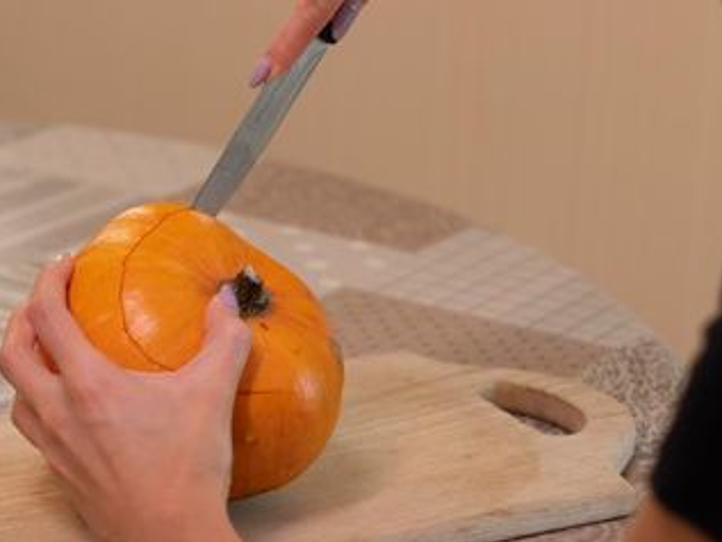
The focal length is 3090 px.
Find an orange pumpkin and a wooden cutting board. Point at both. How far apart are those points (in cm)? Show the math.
Orange pumpkin: at (169, 329), depth ≈ 172.7 cm
Wooden cutting board: at (313, 524), depth ≈ 176.3 cm
Offset across the image ≈ 13.8 cm
Depth offset = 176.3 - 172.7 = 3.6 cm
Distance = √(offset across the image² + depth offset²) = √(13.8² + 3.6²) = 14.3 cm
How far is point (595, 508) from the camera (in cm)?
181.4
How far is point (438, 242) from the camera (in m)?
2.34
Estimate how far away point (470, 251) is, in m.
2.32
